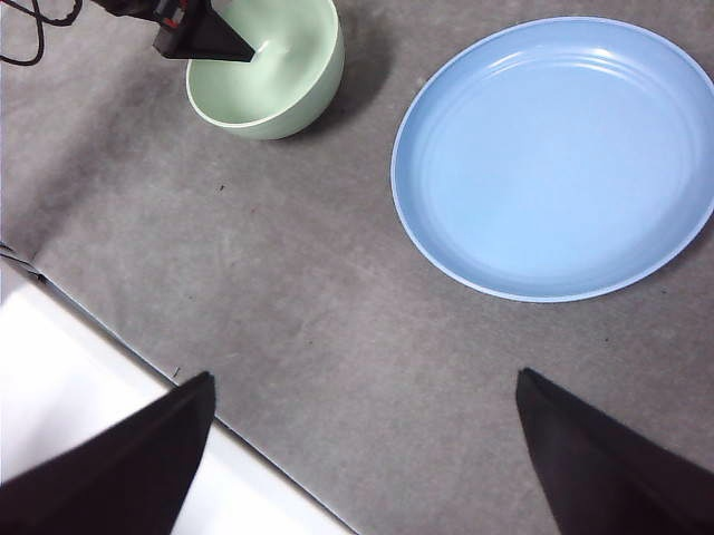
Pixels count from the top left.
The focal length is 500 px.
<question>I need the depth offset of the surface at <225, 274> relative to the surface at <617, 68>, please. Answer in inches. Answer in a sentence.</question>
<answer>The depth of the surface at <225, 274> minus the depth of the surface at <617, 68> comes out to 2.3 inches.</answer>
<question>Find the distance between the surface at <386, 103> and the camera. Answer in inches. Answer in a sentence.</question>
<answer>Seen from the camera, the surface at <386, 103> lies at a depth of 15.8 inches.</answer>
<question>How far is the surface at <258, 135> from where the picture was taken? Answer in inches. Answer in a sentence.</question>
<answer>Along the camera's viewing axis, the surface at <258, 135> is 15.3 inches out.</answer>
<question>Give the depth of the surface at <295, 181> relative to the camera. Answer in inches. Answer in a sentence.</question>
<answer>The depth of the surface at <295, 181> is 16.1 inches.</answer>
